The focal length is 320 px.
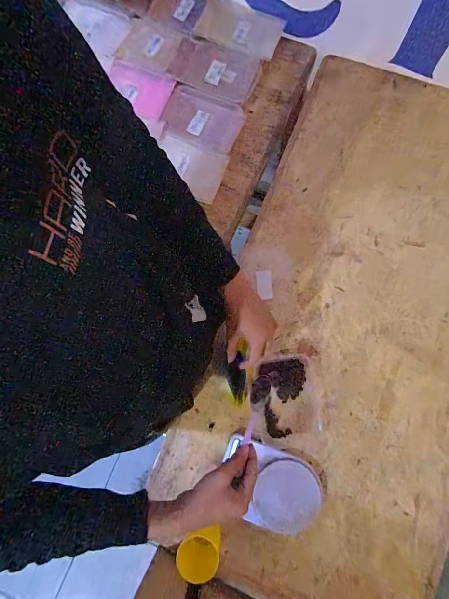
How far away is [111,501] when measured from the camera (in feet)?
1.40

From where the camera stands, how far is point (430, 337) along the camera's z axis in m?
0.65

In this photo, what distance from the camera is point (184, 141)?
2.429 feet

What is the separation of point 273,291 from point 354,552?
52.9cm

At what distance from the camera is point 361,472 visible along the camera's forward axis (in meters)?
0.63

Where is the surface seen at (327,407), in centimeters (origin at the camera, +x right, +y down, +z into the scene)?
(21.3, 22.1, 64.8)

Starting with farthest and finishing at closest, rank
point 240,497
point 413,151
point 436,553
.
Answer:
point 413,151 > point 436,553 > point 240,497

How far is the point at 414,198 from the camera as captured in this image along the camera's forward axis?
70.5 centimetres

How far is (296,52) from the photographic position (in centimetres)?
79.7

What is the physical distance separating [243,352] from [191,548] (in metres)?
0.35

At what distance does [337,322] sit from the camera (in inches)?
26.71

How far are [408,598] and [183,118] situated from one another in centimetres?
107.9

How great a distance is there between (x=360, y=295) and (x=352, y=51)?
616 millimetres

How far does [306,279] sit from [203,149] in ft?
1.24

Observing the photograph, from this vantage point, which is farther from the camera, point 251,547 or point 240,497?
point 251,547

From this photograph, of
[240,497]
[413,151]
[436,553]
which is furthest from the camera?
[413,151]

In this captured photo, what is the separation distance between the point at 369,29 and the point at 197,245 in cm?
71.5

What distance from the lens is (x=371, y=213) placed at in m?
0.70

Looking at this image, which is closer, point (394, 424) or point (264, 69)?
point (394, 424)

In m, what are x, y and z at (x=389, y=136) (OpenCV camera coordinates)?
(0.402, -0.394, 0.750)

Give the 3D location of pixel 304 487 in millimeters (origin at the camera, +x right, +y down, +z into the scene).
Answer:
(153, 355, 603)

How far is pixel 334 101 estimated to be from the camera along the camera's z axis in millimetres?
762

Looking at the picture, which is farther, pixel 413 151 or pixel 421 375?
pixel 413 151
